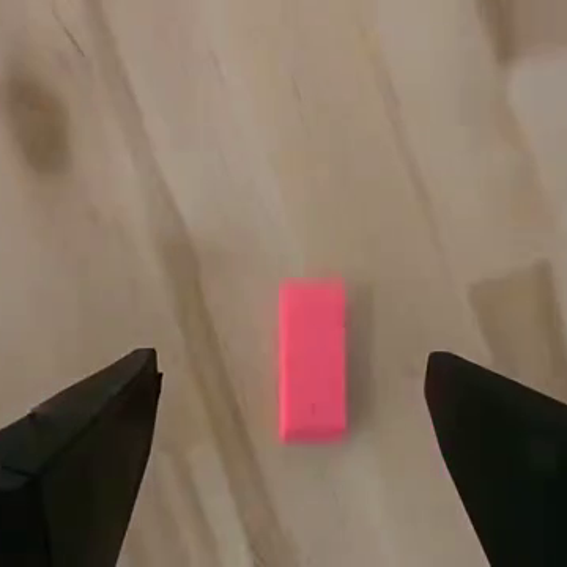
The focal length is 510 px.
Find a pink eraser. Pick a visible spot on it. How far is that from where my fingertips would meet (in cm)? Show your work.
Where the fingertips would meet: at (304, 376), depth ≈ 11.0 cm
Pink eraser: at (312, 361), depth ≈ 16.1 cm
Forward = object depth − fingertip depth = 16.1 − 11.0 = 5.1 cm
Right of the fingertips ≈ 0.7 cm
Down from the fingertips ≈ 0.4 cm
Distance = √(forward² + right² + down²) = √(5.1² + 0.7² + 0.4²) = 5.2 cm
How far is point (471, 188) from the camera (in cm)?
18.6
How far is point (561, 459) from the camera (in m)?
0.066
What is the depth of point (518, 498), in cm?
7.5
